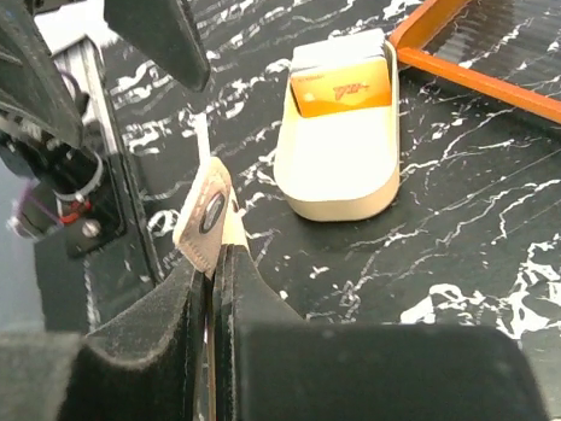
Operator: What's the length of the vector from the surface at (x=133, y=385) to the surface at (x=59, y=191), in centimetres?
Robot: 50.9 centimetres
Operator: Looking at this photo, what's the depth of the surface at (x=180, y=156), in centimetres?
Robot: 51.7 centimetres
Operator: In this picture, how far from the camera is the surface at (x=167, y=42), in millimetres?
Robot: 224 millimetres
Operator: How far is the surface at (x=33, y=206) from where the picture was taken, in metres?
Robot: 0.547 metres
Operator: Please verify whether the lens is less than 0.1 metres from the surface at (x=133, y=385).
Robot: Yep
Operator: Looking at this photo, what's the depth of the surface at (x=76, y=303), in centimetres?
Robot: 45.2 centimetres
